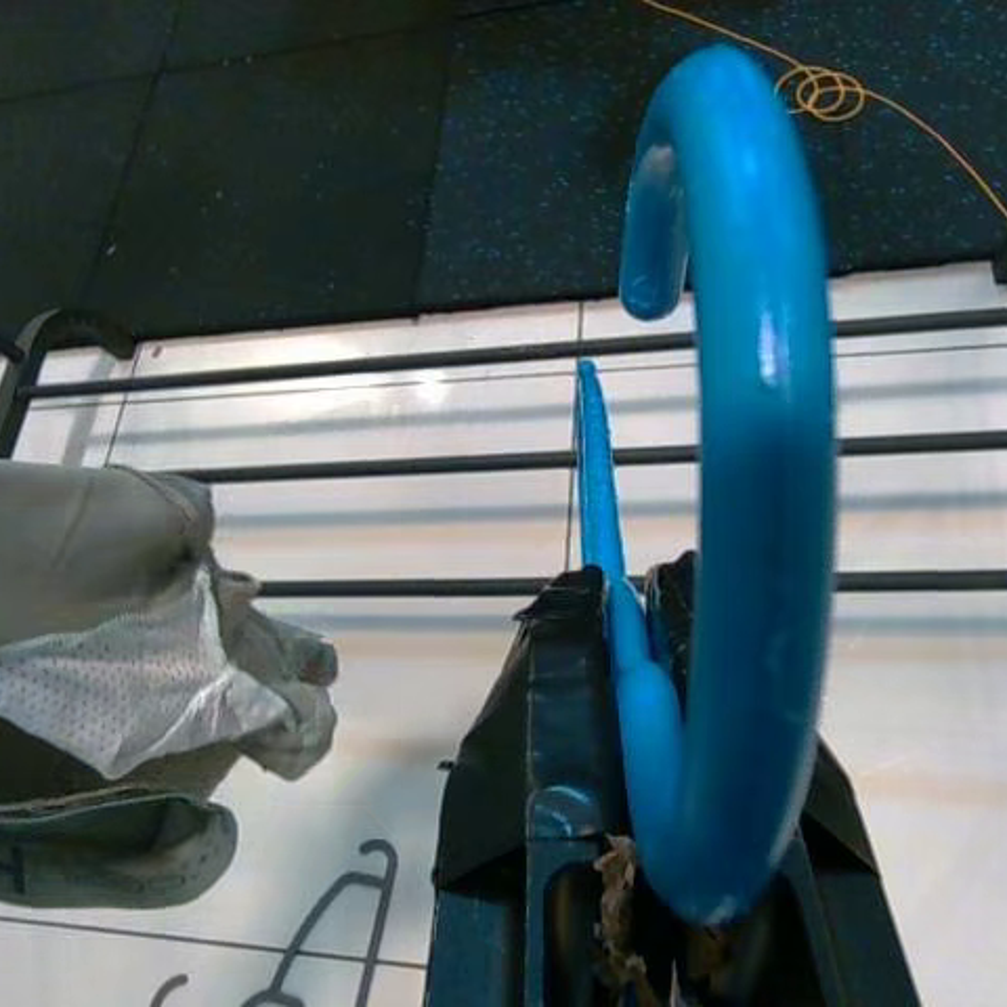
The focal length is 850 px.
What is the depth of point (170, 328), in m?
0.986
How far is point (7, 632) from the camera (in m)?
0.276
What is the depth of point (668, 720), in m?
0.067
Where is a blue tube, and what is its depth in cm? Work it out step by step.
Position in the image: (718, 189)
Opposite edges: (706, 51), (706, 924)
Size in the image = 924 - 51 = 873 px
Real size ≈ 6.0 cm
Depth = focal length · real size / size in the image = 850 · 6.0 / 873 = 5.8 cm
